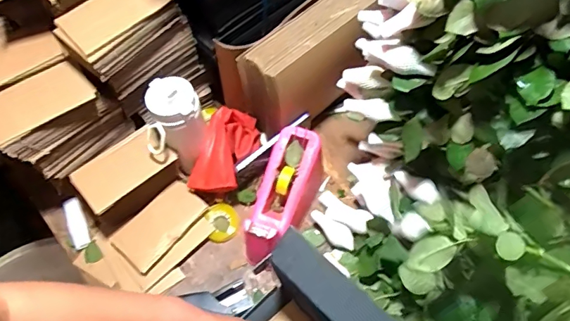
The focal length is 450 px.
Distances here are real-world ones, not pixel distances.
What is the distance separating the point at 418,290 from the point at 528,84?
0.934ft

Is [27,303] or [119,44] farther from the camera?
[119,44]

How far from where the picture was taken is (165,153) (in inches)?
27.27

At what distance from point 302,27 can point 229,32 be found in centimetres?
11.0

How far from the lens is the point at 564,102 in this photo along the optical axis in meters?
0.448

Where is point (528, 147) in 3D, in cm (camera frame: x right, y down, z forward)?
(26.8, -1.4, 49.7)

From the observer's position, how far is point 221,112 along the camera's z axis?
736 mm

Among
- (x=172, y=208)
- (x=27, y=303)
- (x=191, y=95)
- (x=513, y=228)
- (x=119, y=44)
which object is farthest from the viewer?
(x=172, y=208)

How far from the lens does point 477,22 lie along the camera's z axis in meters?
0.468

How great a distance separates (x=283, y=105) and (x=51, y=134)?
1.109 ft

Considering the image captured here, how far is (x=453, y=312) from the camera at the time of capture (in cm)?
58.5

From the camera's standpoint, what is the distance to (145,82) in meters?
0.684

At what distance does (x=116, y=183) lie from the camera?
2.220 ft

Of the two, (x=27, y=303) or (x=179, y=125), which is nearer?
(x=27, y=303)

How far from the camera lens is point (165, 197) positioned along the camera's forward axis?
0.750m

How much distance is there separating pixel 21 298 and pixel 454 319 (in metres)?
0.496

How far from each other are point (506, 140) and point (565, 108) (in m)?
0.062

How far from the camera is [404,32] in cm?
53.4

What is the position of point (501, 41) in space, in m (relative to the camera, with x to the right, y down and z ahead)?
(0.221, -0.122, 0.460)

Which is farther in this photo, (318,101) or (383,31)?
(318,101)

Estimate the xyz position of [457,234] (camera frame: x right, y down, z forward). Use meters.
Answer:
(0.184, 0.079, 0.485)

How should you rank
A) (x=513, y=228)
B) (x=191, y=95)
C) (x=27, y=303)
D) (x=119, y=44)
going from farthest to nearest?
(x=191, y=95) > (x=119, y=44) > (x=513, y=228) > (x=27, y=303)

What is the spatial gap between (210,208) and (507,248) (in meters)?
0.446
